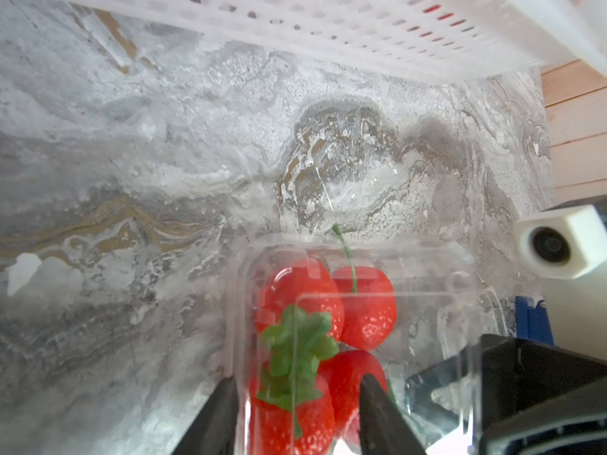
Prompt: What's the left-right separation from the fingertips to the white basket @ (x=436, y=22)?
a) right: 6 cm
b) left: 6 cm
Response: a

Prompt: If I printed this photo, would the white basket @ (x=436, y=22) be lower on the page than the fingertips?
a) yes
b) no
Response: b

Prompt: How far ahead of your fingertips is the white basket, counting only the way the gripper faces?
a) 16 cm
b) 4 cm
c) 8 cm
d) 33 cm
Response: c

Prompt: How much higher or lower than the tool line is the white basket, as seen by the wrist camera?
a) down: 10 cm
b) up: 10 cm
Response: b

